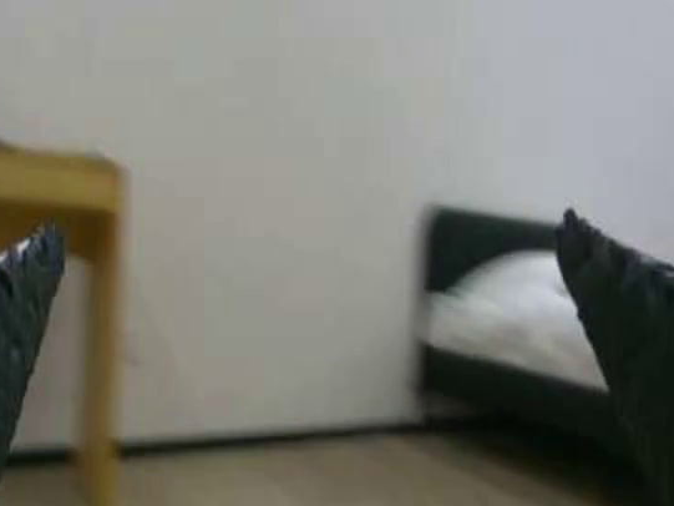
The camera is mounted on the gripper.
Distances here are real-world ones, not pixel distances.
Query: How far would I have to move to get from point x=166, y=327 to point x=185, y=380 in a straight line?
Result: approximately 0.6 feet
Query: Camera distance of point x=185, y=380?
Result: approximately 7.7 feet
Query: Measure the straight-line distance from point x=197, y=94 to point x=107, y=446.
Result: approximately 3.5 feet
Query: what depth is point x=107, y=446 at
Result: approximately 5.7 feet
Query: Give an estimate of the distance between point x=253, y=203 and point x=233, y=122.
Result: approximately 0.9 feet
